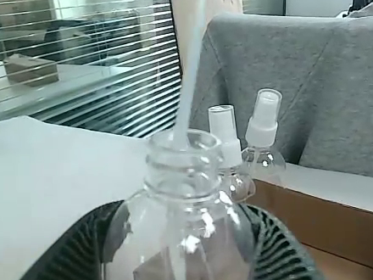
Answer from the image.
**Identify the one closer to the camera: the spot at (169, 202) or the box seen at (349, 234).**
The spot at (169, 202)

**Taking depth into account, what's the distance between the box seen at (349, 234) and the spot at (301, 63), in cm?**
21.4 centimeters

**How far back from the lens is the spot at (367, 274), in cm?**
30.1 centimeters

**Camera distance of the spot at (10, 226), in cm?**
38.6 centimeters

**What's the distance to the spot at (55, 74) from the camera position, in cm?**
101.1 centimeters

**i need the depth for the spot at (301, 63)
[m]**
0.446 meters

